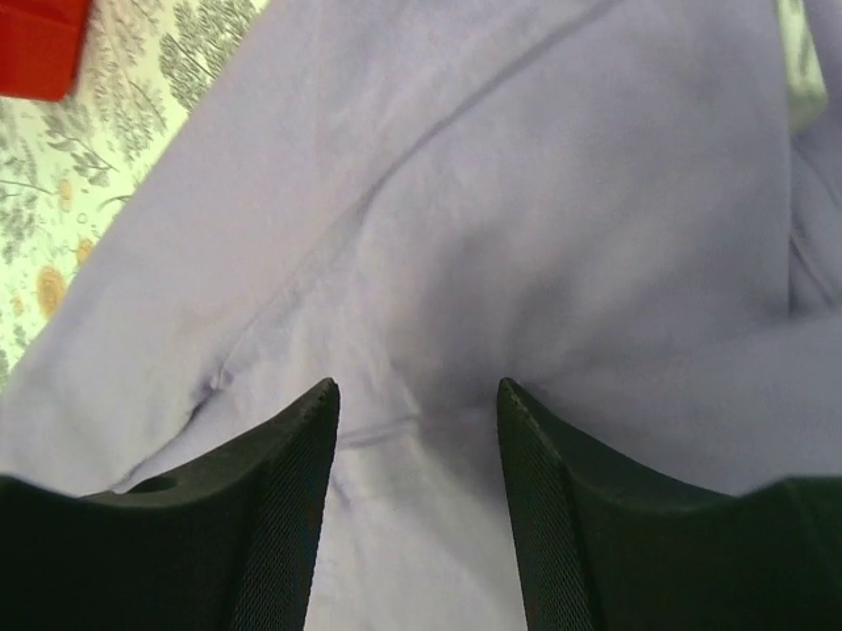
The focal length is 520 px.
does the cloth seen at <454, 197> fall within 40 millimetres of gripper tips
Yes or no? No.
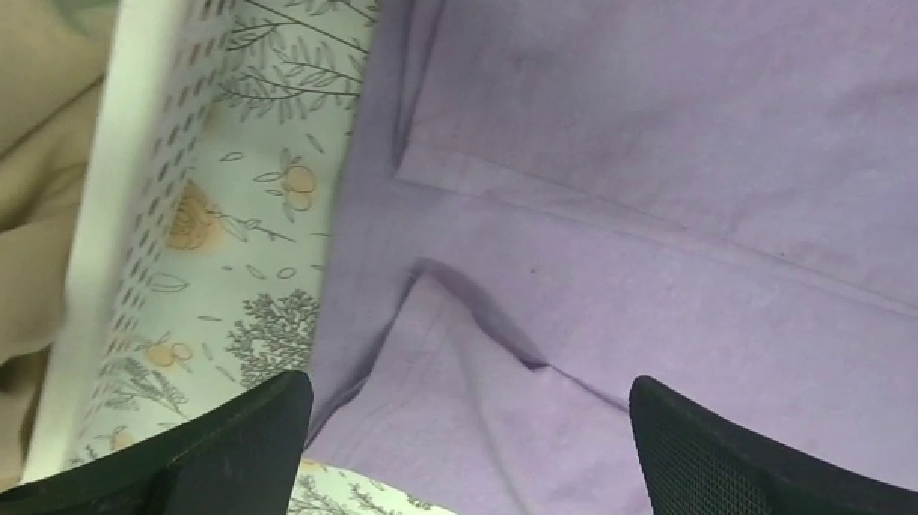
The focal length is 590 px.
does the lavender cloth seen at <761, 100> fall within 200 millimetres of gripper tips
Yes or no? Yes.
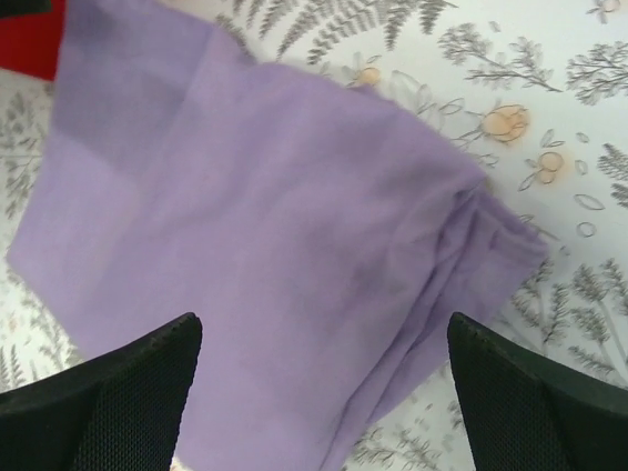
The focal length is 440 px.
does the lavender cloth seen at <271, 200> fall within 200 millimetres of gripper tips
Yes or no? Yes.
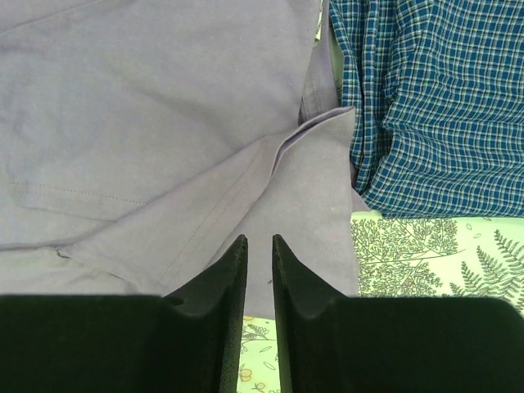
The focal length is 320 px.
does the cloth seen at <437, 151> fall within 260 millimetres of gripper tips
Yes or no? Yes.
